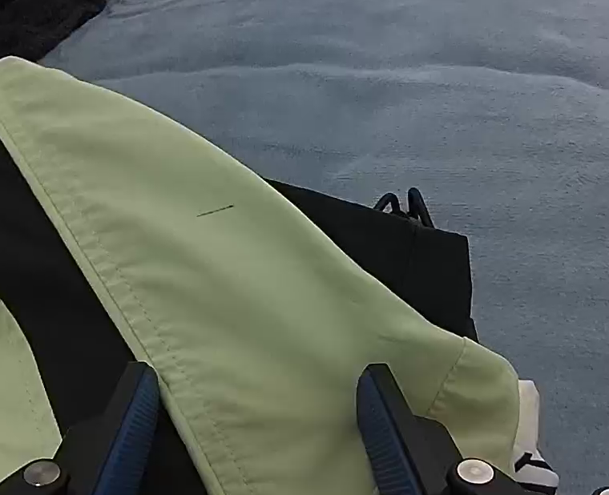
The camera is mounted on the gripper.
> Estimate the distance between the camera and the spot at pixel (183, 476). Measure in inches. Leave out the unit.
3.8
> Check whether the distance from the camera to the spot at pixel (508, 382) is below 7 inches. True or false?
true
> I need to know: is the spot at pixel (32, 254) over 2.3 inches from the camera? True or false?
true
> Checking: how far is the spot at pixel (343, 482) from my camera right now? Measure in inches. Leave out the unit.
3.9
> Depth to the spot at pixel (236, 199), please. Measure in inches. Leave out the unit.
5.0
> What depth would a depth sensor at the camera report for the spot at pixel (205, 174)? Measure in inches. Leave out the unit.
5.2
